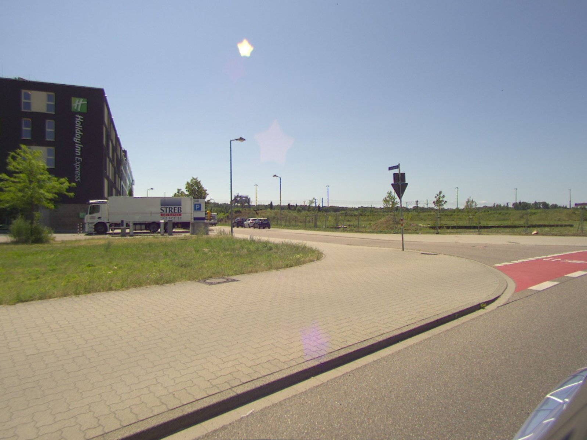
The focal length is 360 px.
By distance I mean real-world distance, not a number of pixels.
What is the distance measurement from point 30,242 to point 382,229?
90.6 feet

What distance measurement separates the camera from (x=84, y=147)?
133 feet

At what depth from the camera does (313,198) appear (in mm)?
67394

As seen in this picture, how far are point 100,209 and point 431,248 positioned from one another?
1095 inches

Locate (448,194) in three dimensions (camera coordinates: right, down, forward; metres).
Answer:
(25.11, -4.03, 61.65)

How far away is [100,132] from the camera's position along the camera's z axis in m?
41.2

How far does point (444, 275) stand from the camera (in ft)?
30.8

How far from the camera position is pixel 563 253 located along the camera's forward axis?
602 inches

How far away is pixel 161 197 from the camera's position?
3334cm

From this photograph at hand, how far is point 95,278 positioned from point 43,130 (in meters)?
40.4

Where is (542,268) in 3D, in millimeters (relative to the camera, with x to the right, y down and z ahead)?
(7256, 1359, 11271)

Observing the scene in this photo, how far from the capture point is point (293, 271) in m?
9.13

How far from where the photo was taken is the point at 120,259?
11.9m

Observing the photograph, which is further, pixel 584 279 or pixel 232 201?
pixel 232 201

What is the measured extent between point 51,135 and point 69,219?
10.8 metres

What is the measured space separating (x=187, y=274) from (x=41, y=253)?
8.70 meters

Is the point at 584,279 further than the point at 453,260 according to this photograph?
No

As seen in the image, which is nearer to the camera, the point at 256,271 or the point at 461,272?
the point at 256,271

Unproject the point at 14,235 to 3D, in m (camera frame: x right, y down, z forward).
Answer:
(-16.54, 0.90, 20.42)

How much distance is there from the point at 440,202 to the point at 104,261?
59.5 m

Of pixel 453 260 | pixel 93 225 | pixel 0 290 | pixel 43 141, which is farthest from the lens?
pixel 43 141

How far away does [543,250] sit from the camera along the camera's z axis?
1663 centimetres

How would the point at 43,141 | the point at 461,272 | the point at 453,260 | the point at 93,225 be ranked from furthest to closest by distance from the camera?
the point at 43,141 > the point at 93,225 > the point at 453,260 > the point at 461,272
